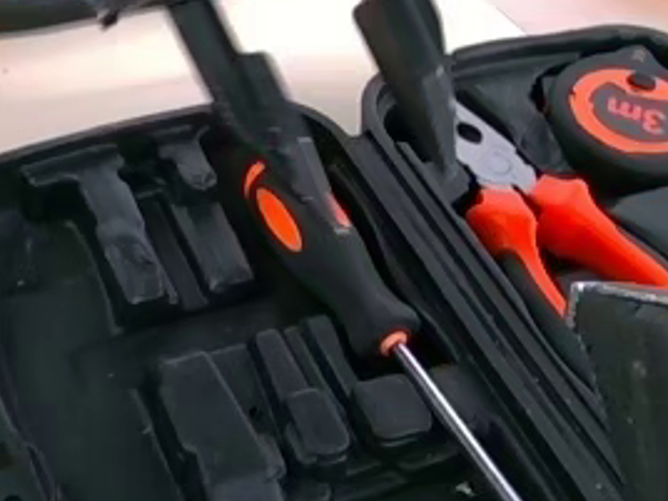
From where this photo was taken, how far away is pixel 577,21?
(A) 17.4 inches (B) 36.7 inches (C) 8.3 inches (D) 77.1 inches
(A)
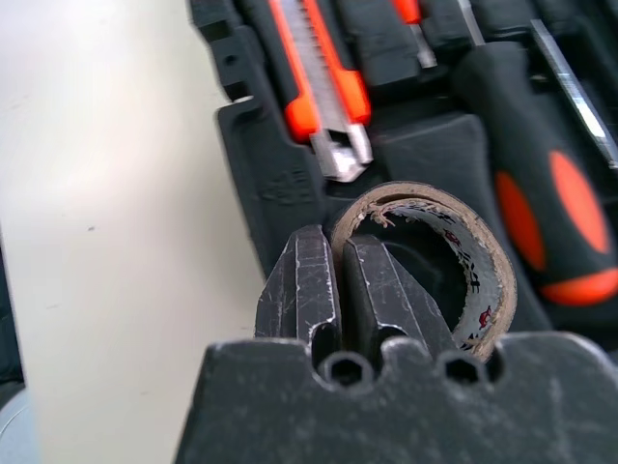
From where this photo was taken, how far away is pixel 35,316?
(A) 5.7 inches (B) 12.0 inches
(A)
